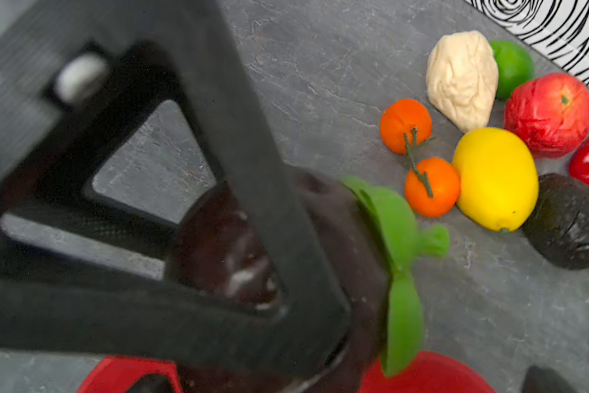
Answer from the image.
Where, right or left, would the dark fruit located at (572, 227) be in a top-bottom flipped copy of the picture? right
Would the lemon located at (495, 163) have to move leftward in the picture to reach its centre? yes
